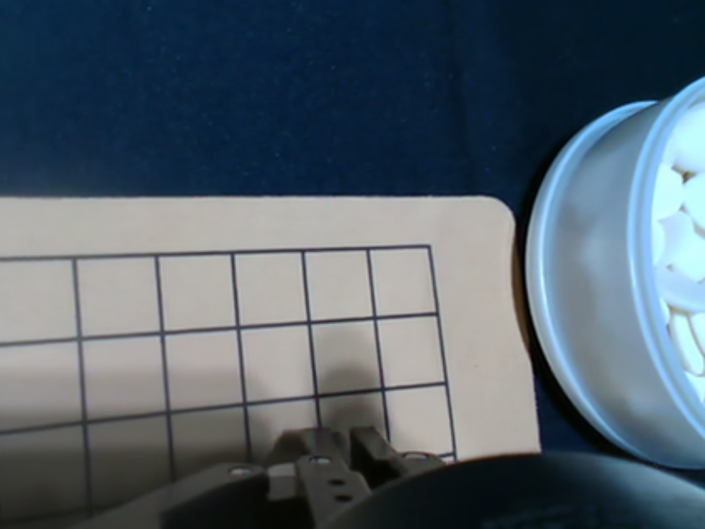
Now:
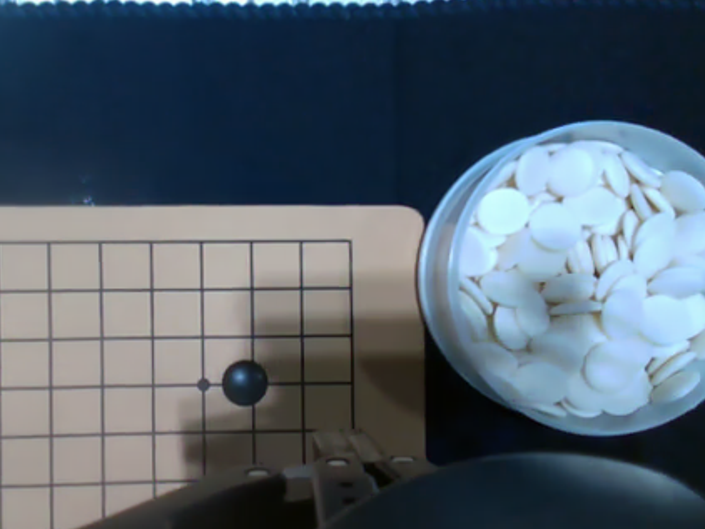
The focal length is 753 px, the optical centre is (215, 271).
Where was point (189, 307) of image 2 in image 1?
[222, 357]
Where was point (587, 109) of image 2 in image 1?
[655, 82]
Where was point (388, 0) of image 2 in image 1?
out of view
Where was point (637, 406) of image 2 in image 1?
out of view
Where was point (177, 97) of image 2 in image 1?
[180, 34]
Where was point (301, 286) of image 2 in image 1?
[374, 314]
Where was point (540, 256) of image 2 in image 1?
[700, 246]
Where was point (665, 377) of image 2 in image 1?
out of view
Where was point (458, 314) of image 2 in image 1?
[651, 327]
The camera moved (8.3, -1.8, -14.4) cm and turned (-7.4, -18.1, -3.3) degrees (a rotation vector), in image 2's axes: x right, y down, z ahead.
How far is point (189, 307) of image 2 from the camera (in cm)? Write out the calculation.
In image 1: (222, 357)
Lens distortion: small
With the camera's turn undone = (222, 357) rotated by (7.4, 18.1, 3.3) degrees = (466, 268)
Shift in x = 466 - 189 = 277 px
Pixels from centre = 466 - 215 = 251 px
Depth = (focal length · move right - pixels from centre · move ahead) / shift = (753 · 8.3 - 251 · (-14.4)) / 277 = (6249.9 - (-3614.4)) / 277 = 9864.3 / 277 = 35.6 cm
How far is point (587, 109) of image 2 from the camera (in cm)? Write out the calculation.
In image 1: (655, 82)
Lens distortion: small
With the camera's turn undone = (655, 82) rotated by (7.4, 18.1, 3.3) degrees = (1120, -61)
Shift in x = 1120 - 587 = 533 px
Pixels from centre = 1120 - 215 = 905 px
Depth = (focal length · move right - pixels from centre · move ahead) / shift = (753 · 8.3 - 905 · (-14.4)) / 533 = (6249.9 - (-13032)) / 533 = 19281.9 / 533 = 36.2 cm
